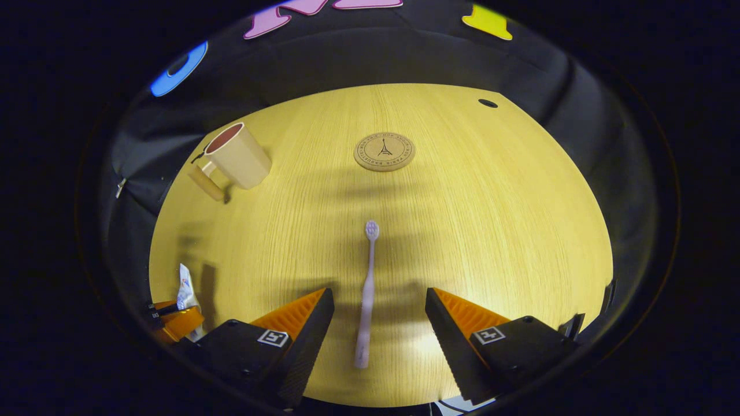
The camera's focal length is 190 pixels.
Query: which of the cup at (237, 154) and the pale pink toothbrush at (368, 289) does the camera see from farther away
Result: cup
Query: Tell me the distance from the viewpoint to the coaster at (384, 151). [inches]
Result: 10.5
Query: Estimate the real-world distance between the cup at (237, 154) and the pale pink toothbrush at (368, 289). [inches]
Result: 10.4
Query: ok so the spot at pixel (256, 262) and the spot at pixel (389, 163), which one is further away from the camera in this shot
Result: spot at pixel (389, 163)
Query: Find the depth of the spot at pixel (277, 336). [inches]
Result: 2.6
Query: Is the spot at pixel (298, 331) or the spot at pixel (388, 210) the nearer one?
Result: spot at pixel (298, 331)
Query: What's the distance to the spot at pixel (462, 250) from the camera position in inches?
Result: 7.3
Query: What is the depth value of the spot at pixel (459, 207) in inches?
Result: 8.3
